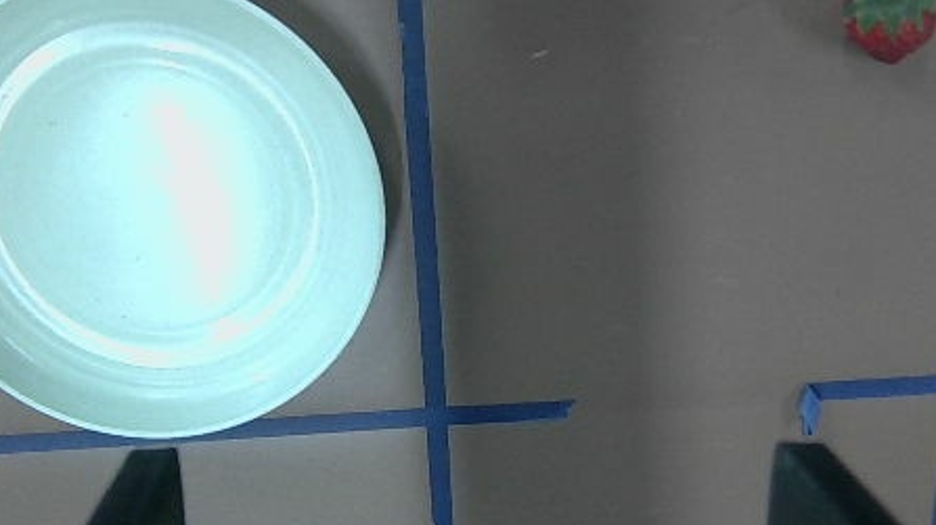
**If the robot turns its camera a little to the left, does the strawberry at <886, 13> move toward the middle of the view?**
No.

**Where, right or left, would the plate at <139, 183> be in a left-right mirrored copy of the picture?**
Right.

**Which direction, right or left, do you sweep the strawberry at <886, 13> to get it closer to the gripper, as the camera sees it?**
Left.

